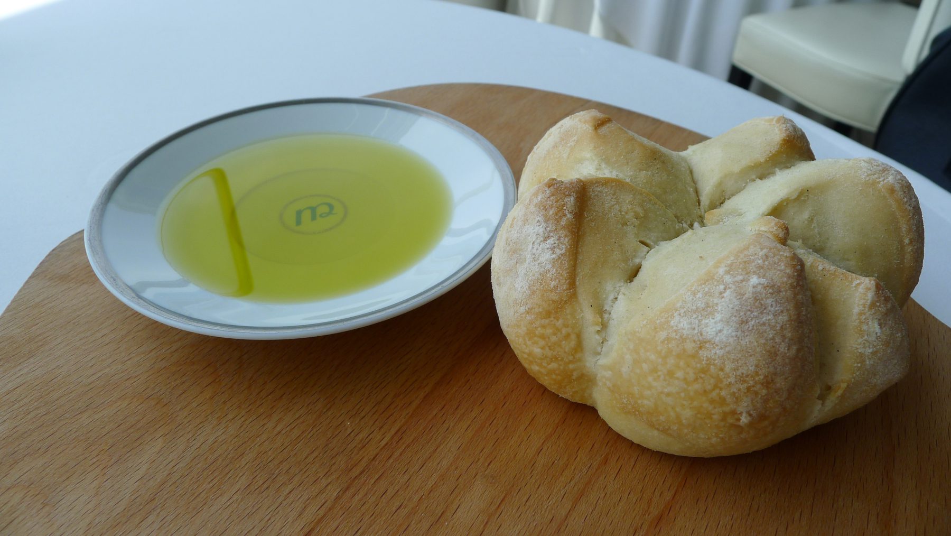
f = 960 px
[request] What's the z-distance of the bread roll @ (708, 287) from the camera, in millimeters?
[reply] 227 millimeters
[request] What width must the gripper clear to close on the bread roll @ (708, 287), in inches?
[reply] 4.1 inches
